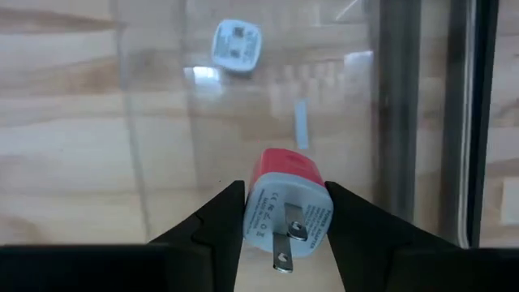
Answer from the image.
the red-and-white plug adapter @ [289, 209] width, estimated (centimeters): 3
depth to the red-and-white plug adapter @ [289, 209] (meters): 0.09
